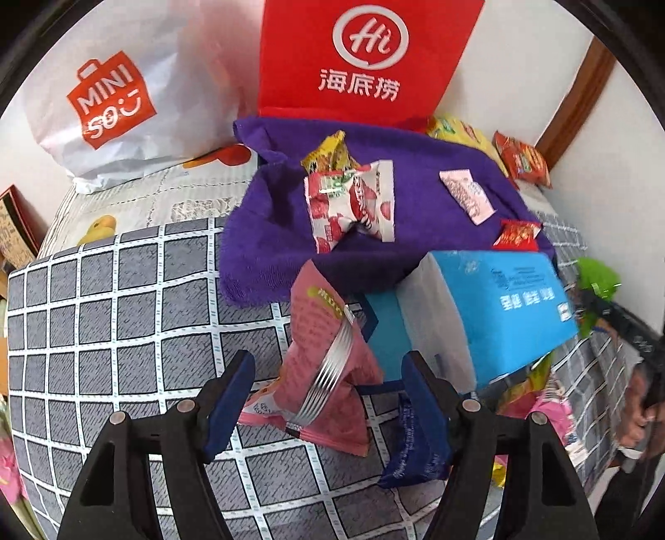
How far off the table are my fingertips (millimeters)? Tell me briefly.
The tool tip's height over the table is 28 millimeters.

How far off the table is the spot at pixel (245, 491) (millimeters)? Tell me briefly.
Relative to the table, the height of the spot at pixel (245, 491) is 0 millimeters.

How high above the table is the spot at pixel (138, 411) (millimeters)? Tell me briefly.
The spot at pixel (138, 411) is 0 millimeters above the table.

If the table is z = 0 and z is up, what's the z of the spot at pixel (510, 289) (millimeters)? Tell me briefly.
Measured up from the table, the spot at pixel (510, 289) is at 59 millimeters.

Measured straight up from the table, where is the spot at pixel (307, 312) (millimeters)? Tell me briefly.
The spot at pixel (307, 312) is 48 millimeters above the table.

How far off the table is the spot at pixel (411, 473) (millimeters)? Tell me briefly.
The spot at pixel (411, 473) is 17 millimeters above the table.

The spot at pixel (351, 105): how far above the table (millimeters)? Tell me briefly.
Relative to the table, the height of the spot at pixel (351, 105) is 50 millimeters.

